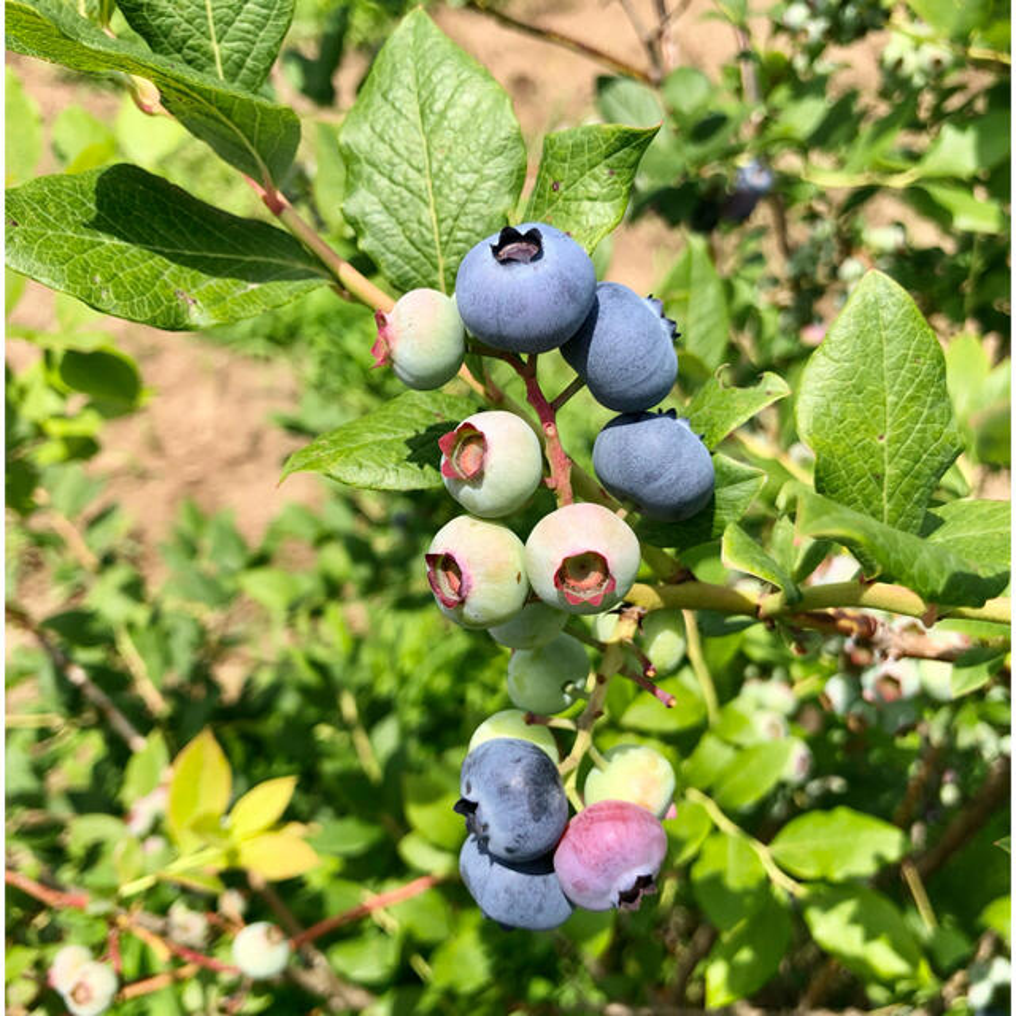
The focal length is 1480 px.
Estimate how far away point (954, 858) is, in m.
0.328
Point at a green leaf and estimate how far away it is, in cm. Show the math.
Position in the image: (150, 251)
Endpoints: (7, 219), (324, 283)
Size in the image = sqrt((324 - 7)^2 + (283 - 219)^2) = 323 px
Real size ≈ 3.8 cm
Distance = focal length * real size / size in the image = 1480 * 3.8 / 323 = 17.4 cm
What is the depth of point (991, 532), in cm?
17.4
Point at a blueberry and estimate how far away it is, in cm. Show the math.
Position in the image: (526, 288)
Endpoints: (459, 308), (594, 269)
Size in the image = sqrt((594 - 459)^2 + (308 - 269)^2) = 141 px
Real size ≈ 1.5 cm
Distance = focal length * real size / size in the image = 1480 * 1.5 / 141 = 15.7 cm
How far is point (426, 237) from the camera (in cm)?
18.5
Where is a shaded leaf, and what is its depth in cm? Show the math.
Position in the image: (429, 156)
Endpoints: (426, 283), (432, 23)
Size in the image = sqrt((432 - 426)^2 + (283 - 23)^2) = 260 px
Real size ≈ 3.2 cm
Distance = focal length * real size / size in the image = 1480 * 3.2 / 260 = 18.2 cm
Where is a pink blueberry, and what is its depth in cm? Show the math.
Position in the image: (581, 559)
Endpoints: (526, 561), (638, 556)
Size in the image = sqrt((638 - 526)^2 + (561 - 556)^2) = 112 px
Real size ≈ 1.2 cm
Distance = focal length * real size / size in the image = 1480 * 1.2 / 112 = 15.9 cm
